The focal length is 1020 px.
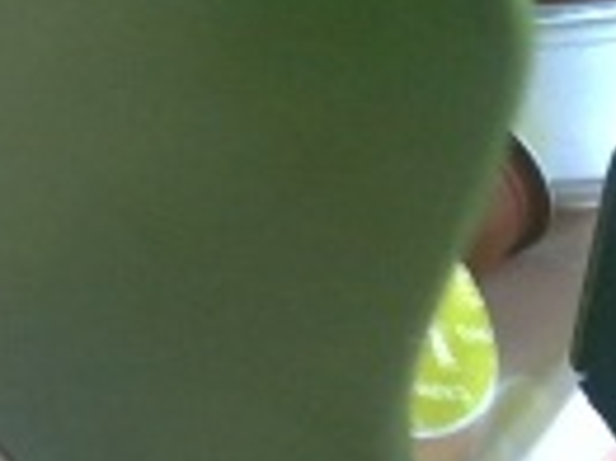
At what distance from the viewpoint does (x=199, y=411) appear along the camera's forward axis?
0.403 feet

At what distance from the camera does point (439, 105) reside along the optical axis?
80mm

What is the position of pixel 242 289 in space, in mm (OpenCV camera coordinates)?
(-7, 6, 106)

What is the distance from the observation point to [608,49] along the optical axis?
0.17m

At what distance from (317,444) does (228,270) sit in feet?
0.07

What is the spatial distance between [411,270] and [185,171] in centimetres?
2.6

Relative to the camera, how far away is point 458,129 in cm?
8.0

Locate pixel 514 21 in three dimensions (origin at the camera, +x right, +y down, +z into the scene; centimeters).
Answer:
(1.4, -1.4, 7.3)

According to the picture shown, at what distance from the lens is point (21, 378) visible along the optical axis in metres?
0.15

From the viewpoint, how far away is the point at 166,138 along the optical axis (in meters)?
0.10

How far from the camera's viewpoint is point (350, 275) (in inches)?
3.74

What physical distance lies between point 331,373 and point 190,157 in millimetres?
25

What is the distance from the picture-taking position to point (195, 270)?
109mm

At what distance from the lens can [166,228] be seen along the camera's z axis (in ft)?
0.36

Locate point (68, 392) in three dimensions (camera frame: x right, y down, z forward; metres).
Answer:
(-0.034, 0.023, 0.143)
